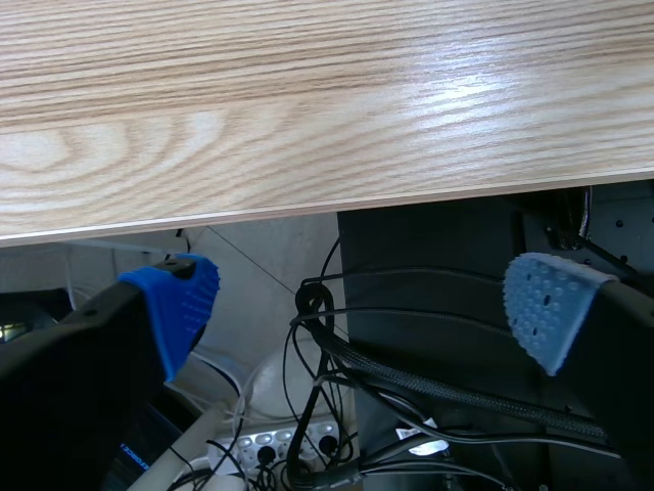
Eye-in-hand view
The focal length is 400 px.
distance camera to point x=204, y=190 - 13 centimeters
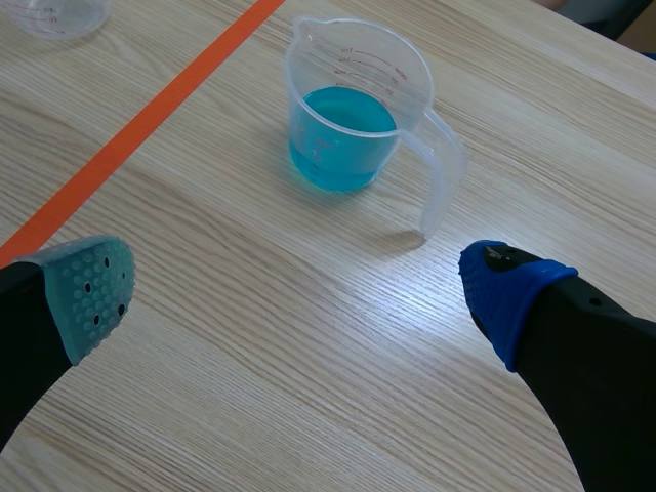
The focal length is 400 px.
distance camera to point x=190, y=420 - 23 centimeters
